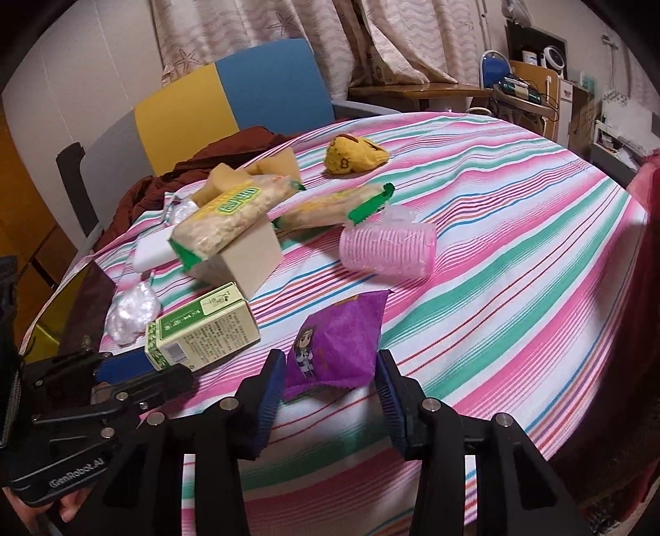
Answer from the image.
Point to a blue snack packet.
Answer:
I can't find the blue snack packet in this picture.
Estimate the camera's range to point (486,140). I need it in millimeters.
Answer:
Approximately 321 millimetres
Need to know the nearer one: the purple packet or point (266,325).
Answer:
The purple packet
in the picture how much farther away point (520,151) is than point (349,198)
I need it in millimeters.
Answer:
Approximately 106 millimetres
